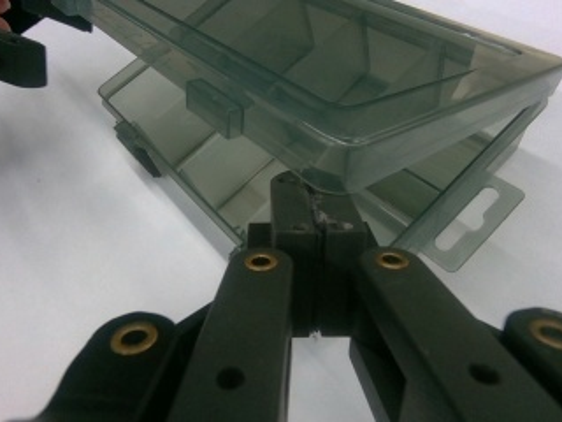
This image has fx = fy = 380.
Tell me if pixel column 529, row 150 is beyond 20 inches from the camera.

No.

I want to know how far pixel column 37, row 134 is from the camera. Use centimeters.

It's 29.5 centimeters away.

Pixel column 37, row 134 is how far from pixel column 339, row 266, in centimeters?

Around 30.4 centimeters, point to point.

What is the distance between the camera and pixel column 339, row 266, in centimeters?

About 8.1 centimeters.

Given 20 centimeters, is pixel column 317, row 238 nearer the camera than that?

Yes.

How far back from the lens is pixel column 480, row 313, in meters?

Maybe 0.156 meters.

